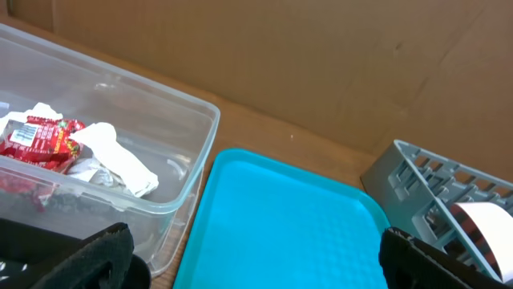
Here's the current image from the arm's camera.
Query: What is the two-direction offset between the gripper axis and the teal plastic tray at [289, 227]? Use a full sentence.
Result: It's 4.6 cm right and 18.8 cm down in the gripper's frame.
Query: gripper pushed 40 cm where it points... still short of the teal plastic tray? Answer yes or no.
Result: No.
